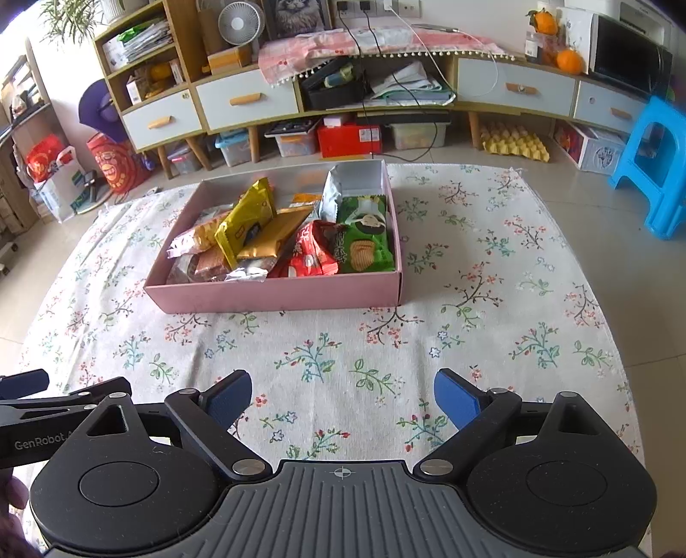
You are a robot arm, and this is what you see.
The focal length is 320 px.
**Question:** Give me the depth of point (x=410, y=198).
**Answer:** 0.358 m

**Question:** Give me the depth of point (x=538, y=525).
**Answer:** 0.036 m

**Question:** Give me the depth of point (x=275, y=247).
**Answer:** 0.247 m

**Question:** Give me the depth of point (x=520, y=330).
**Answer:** 0.237 m

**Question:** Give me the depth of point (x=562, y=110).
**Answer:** 0.779 m

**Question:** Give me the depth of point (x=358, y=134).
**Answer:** 0.963 m

